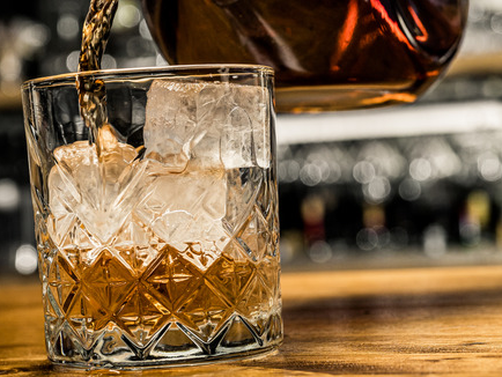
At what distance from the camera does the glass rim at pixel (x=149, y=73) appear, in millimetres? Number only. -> 480
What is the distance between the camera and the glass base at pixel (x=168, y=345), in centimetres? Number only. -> 48.1
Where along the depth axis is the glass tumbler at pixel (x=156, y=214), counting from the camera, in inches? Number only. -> 18.9
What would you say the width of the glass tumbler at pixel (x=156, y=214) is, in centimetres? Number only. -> 7.9
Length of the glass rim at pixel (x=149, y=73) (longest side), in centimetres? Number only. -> 8.2
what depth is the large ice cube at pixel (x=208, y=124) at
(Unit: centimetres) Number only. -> 48.6
